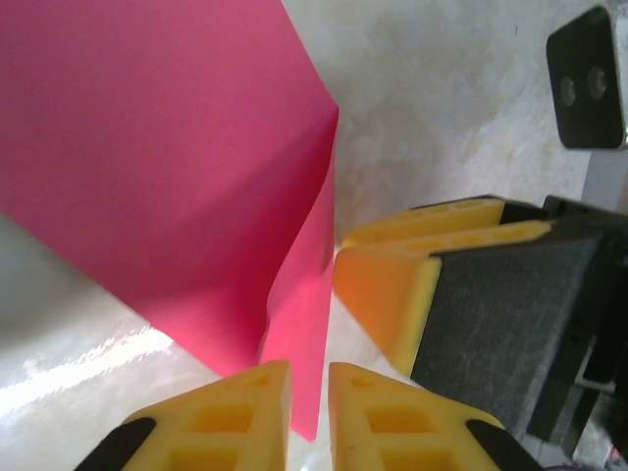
the spot at x=242, y=296 camera distance ... 0.136 m
the spot at x=465, y=17 z-depth ... 0.196 m
farther target (the spot at x=254, y=428, the spot at x=102, y=148) ... the spot at x=102, y=148
the spot at x=311, y=147 to the spot at x=242, y=296 straight line ... 0.060 m
nearer to lens (the spot at x=120, y=91 / the spot at x=311, y=147) ... the spot at x=120, y=91
the spot at x=338, y=59 z-depth ... 0.143 m
